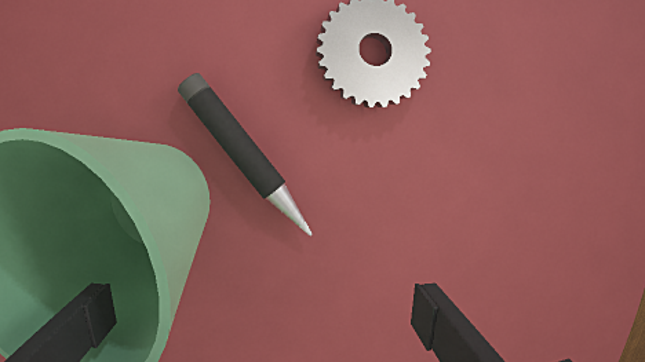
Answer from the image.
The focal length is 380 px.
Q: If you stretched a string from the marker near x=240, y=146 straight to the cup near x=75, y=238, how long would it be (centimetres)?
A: 9.2 cm.
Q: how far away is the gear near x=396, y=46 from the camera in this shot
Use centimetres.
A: 17.6 cm.
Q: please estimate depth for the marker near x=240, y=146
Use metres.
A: 0.177 m.
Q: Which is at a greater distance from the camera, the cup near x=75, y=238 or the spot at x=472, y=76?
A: The spot at x=472, y=76.
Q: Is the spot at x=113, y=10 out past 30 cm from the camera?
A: No.
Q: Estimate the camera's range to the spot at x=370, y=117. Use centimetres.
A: 19.4 cm.
